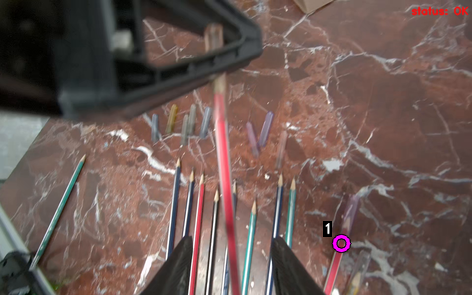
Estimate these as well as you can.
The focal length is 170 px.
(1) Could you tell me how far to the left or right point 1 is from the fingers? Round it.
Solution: Best guess: 0.11 m to the right.
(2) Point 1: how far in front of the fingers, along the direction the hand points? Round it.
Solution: Point 1: 0.05 m.
